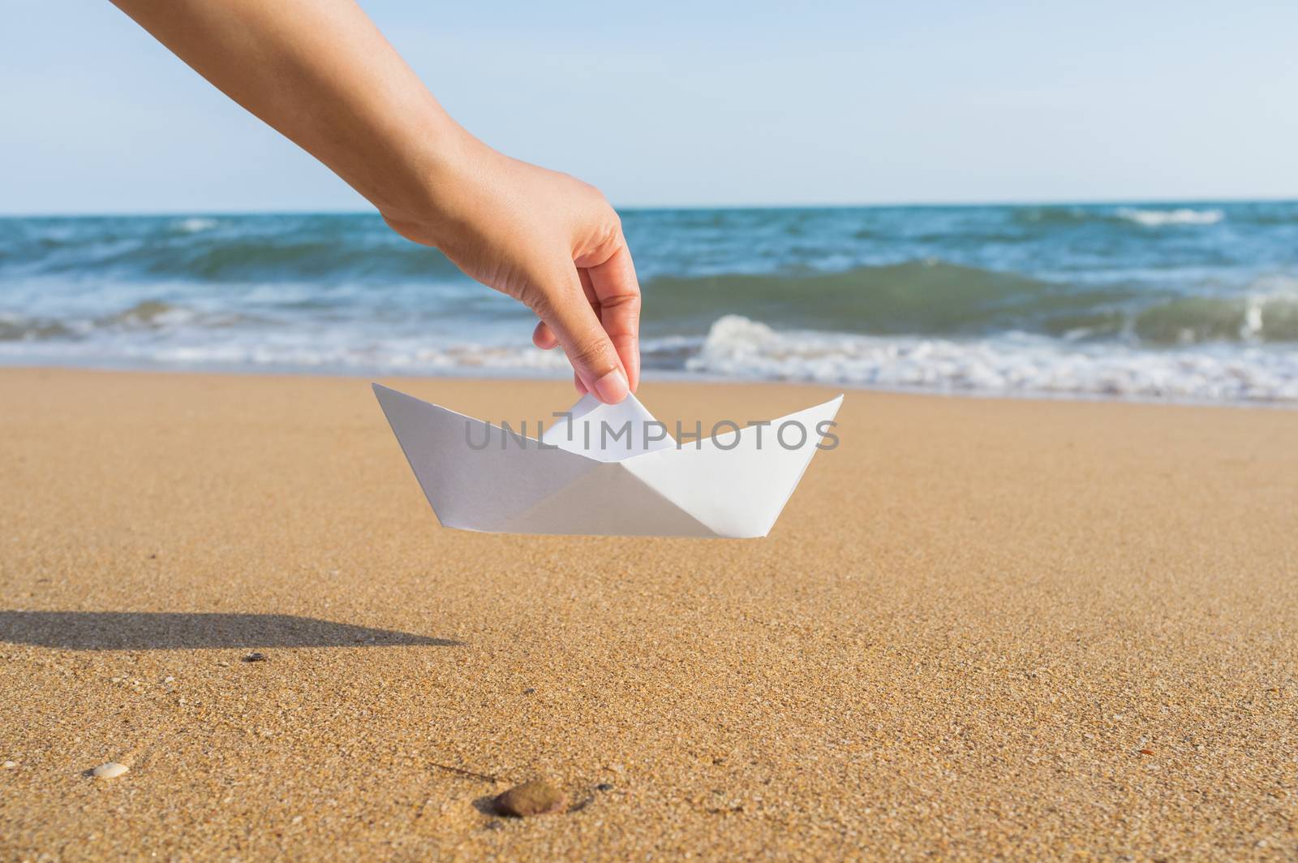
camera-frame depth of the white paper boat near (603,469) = 23.9 inches
